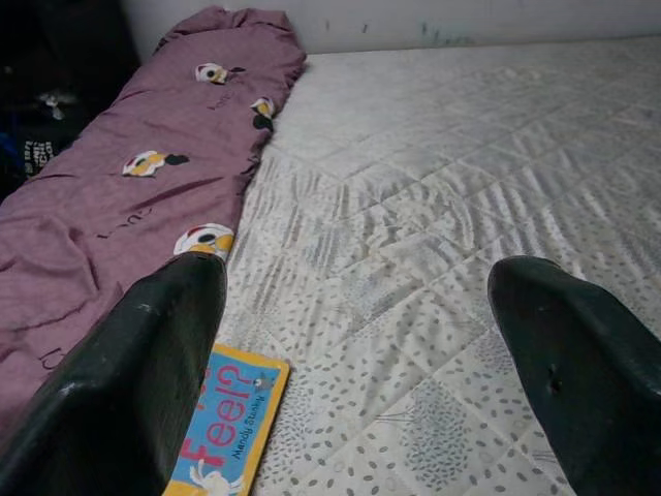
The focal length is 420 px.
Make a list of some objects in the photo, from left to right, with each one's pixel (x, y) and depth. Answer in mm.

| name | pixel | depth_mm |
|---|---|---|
| purple blanket | [166, 169] | 814 |
| blue and yellow book | [225, 439] | 407 |

